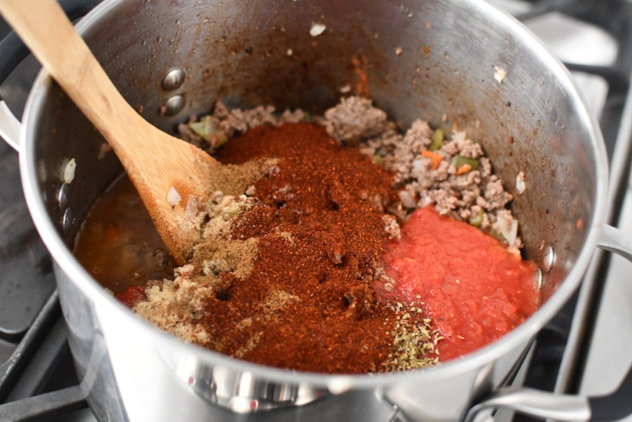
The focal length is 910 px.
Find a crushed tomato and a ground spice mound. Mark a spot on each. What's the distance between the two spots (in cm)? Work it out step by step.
Crushed tomato: at (459, 282), depth ≈ 47.4 cm
Ground spice mound: at (289, 259), depth ≈ 45.5 cm
Offset in the image plane ≈ 8.9 cm
Depth offset = 47.4 - 45.5 = 1.9 cm
Distance = √(offset in the image plane² + depth offset²) = √(8.9² + 1.9²) = 9.1 cm
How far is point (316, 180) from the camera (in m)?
0.50
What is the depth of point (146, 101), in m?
0.51
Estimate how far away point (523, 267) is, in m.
0.49
